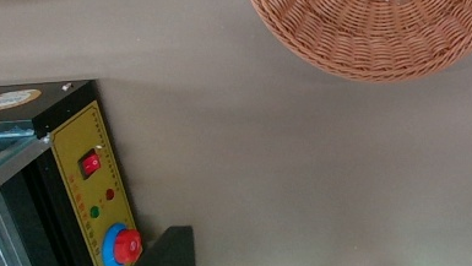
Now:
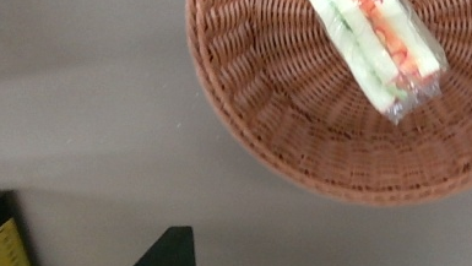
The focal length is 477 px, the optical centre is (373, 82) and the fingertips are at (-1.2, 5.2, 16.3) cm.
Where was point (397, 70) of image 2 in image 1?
out of view
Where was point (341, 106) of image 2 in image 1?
[348, 9]
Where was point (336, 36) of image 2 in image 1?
out of view
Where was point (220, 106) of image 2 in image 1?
[259, 3]
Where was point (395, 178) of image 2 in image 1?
[388, 62]
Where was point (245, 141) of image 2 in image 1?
[277, 31]
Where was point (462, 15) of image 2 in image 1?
out of view
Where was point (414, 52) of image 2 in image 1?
out of view
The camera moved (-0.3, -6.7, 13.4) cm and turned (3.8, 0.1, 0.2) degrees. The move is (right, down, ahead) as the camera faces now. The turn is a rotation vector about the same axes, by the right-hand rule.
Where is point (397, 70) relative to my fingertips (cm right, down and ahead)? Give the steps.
Match in image 1: out of view, so can't triangulate
Estimated depth ≈ 28.3 cm
Right of the camera = (x − centre x) × depth ÷ focal length = (397 − 373) × 28.3 ÷ 477 = 1.4 cm
Down from the camera = (y − centre y) × depth ÷ focal length = (70 − 82) × 28.3 ÷ 477 = -0.7 cm
Offset = (right, down, depth) − fingertips = (1.4, -0.7, 28.3) − (-1.2, 5.2, 16.3) = (2.6, -5.9, 12.0) cm
Between the fingers? no
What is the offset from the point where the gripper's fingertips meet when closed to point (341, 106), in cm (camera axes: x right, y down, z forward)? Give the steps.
Match in image 1: (348, 9)
Lens distortion: small
With the camera's turn undone = (348, 9) rotated by (-3.8, -0.1, -0.2) degrees = (347, 41)
Parallax in y = 41 − 106 = -65 px
Pixels from centre = 41 − 82 = -41 px
Depth = (focal length × move down − pixels from centre × move ahead) ÷ parallax = (477 × (-6.7) − (-41) × 13.4) ÷ (-65) = (-3195.9 − (-549.4)) ÷ (-65) = -2646.5 ÷ (-65) = 40.7 cm
Right of the camera = (x − centre x) × depth ÷ focal length = (341 − 373) × 40.7 ÷ 477 = -2.7 cm
Down from the camera = (y − centre y) × depth ÷ focal length = (106 − 82) × 40.7 ÷ 477 = 2.0 cm
Offset = (right, down, depth) − fingertips = (-2.7, 2.0, 40.7) − (-1.2, 5.2, 16.3) = (-1.5, -3.2, 24.4) cm
Between the fingers? no
